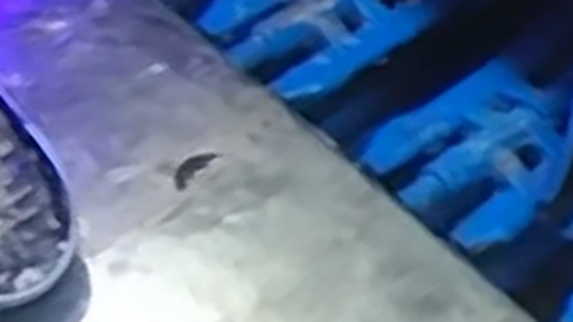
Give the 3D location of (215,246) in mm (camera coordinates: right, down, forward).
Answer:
(-35, 42, 723)

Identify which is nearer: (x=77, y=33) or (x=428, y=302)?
(x=428, y=302)

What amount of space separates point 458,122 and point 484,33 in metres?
0.089

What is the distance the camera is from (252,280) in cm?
70.5

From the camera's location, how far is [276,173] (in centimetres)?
74.7

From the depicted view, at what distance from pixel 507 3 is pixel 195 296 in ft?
1.009

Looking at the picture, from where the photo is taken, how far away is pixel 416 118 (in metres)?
0.815

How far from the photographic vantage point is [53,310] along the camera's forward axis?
0.692 meters

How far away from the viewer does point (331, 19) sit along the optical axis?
2.856 feet

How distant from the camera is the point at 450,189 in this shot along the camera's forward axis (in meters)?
0.789

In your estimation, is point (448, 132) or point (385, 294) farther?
point (448, 132)

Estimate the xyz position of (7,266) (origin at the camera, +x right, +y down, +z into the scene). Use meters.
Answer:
(-0.135, 0.051, 0.702)

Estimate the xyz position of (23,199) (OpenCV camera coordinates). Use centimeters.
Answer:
(-13.3, 1.9, 73.0)

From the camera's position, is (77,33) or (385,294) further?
(77,33)

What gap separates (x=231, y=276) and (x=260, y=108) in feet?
0.366

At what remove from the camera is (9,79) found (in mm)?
792

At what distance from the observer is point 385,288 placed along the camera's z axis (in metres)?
0.702

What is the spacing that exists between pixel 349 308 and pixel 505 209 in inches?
5.19

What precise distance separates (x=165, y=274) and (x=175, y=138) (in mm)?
89

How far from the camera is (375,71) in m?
0.862

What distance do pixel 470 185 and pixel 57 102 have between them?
0.230 meters
